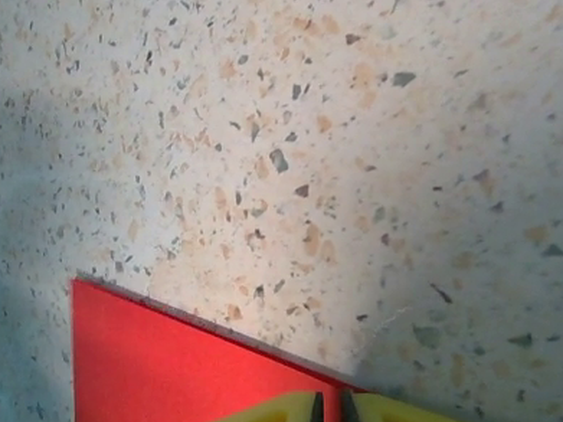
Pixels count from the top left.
depth from camera for the spot at pixel column 62, row 111
(Unit: mm)
Answer: 153 mm
how far away is the spot at pixel column 439, row 10 from the camera in this shot
(Unit: mm)
Answer: 79 mm
The spot at pixel column 477, row 225 or the spot at pixel column 216, row 162, farther from camera?
Answer: The spot at pixel column 216, row 162
Find the real distance, not the image one, between the spot at pixel column 84, row 293 and the spot at pixel column 365, row 229. (Unit: mm)
Answer: 90 mm
Out of the spot at pixel column 365, row 229 and the spot at pixel column 89, row 74, which one is the farther away?
Answer: The spot at pixel column 89, row 74
